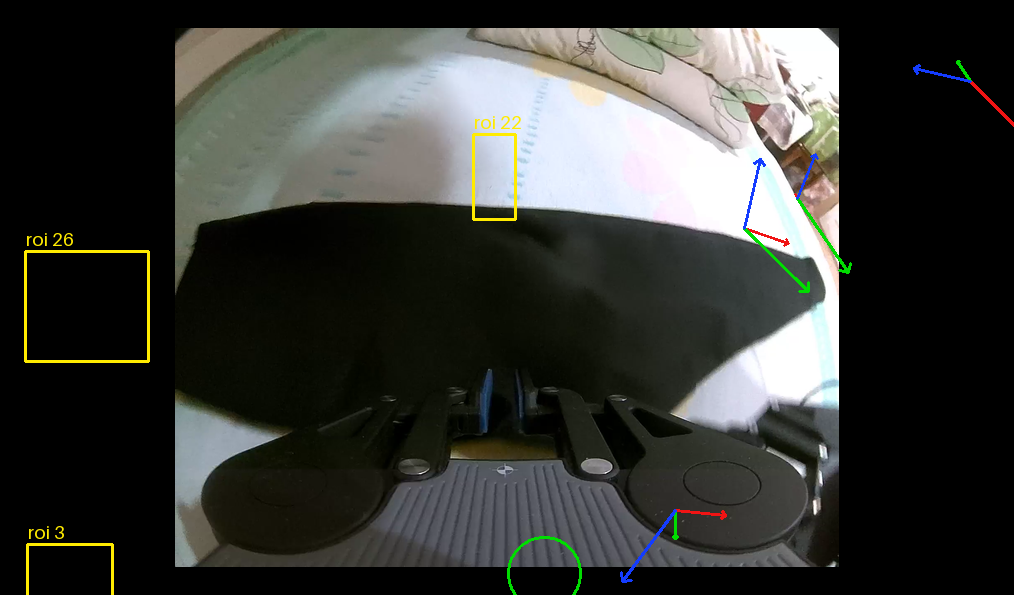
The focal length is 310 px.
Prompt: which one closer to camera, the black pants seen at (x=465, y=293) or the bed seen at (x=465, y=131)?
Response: The black pants.

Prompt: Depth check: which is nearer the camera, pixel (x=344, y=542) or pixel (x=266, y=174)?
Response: Pixel (x=344, y=542).

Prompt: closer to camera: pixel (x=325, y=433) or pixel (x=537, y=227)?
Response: Pixel (x=325, y=433).

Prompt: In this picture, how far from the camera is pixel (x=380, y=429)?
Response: About 7.3 cm.

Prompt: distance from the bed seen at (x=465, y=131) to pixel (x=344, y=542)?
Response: About 31.4 cm.

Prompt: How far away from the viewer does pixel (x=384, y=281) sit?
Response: About 18.2 cm.

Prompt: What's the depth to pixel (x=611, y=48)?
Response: About 36.1 cm.

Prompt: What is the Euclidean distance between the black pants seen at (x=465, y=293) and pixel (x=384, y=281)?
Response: About 5.2 cm.

